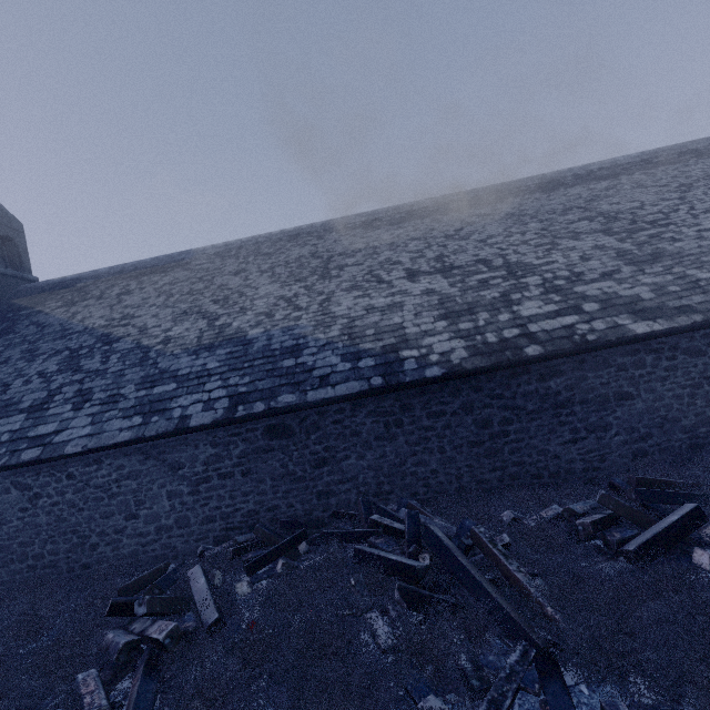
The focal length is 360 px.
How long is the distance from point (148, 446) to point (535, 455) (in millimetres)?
7982

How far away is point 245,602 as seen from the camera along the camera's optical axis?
5215 millimetres

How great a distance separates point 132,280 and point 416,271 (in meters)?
10.3

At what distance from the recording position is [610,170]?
13.3 metres

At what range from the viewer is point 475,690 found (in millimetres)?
3375

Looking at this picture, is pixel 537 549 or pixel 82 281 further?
pixel 82 281

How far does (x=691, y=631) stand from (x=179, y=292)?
13.0m

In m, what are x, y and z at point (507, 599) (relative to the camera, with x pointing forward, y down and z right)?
(4.51, 3.11, 1.94)

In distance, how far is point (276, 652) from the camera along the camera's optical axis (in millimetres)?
4125

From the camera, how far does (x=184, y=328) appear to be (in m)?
9.87

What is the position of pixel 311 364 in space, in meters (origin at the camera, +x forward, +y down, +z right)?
(7.95, 0.21, -0.98)

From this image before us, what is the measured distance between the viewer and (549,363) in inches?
284

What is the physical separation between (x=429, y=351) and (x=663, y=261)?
20.8 feet

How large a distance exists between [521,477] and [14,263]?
65.2 feet

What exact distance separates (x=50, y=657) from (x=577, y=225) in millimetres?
14616

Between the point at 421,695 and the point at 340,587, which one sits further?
the point at 340,587

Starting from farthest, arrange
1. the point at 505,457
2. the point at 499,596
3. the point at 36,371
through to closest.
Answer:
the point at 36,371
the point at 505,457
the point at 499,596

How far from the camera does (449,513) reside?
655 centimetres

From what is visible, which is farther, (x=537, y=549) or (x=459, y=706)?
(x=537, y=549)

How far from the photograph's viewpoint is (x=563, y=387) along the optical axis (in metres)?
7.17

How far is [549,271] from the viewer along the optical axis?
905 cm

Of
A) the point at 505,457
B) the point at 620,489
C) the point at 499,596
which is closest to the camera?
the point at 499,596

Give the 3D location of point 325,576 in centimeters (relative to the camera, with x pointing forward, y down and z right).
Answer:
(529, 330, -44)
